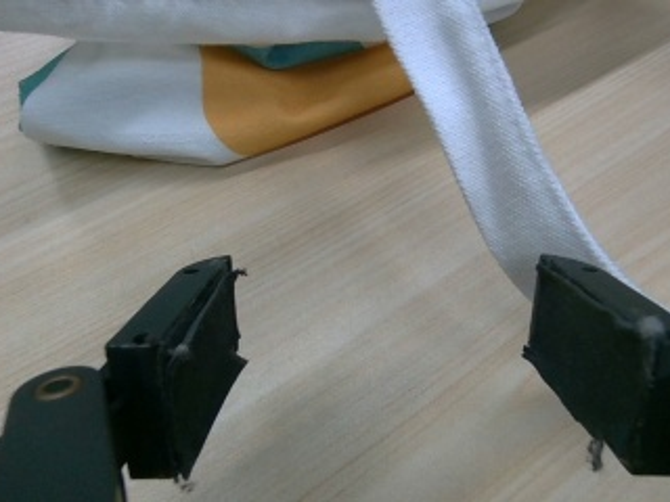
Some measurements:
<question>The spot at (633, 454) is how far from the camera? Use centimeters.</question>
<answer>6.9cm</answer>
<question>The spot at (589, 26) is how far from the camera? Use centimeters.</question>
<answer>23.0cm</answer>
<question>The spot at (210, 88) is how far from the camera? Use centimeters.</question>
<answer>17.1cm</answer>
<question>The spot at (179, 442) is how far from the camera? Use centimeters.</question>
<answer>7.0cm</answer>
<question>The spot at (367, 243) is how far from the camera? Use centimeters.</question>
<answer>15.9cm</answer>
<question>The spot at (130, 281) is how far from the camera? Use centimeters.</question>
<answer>15.1cm</answer>
